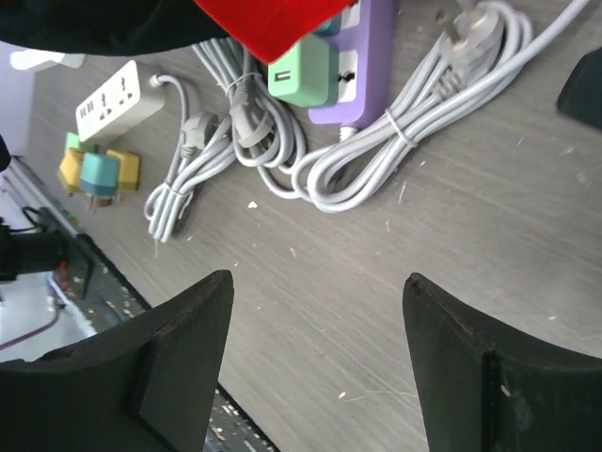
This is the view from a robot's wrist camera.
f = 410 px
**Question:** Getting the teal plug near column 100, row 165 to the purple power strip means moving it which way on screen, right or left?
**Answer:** right

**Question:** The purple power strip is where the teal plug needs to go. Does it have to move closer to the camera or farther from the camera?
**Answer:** closer

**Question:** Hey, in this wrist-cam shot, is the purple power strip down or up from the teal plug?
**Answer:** up

